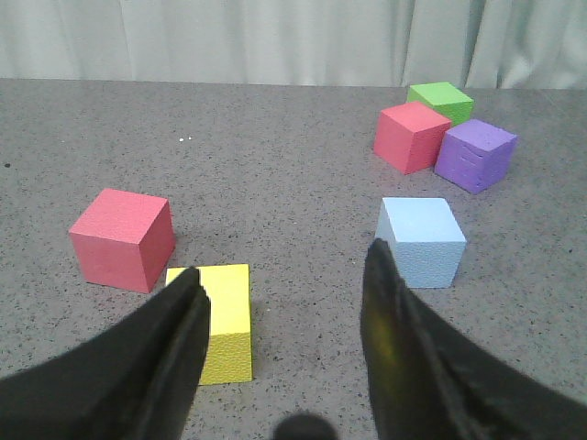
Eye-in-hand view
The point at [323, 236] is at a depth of 46.2 centimeters.
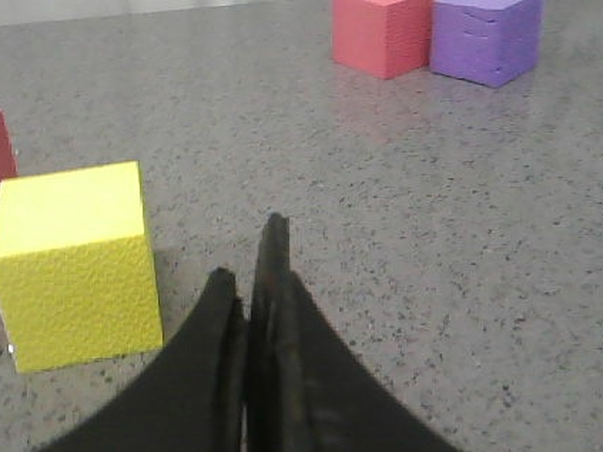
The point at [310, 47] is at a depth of 61.6 centimeters.
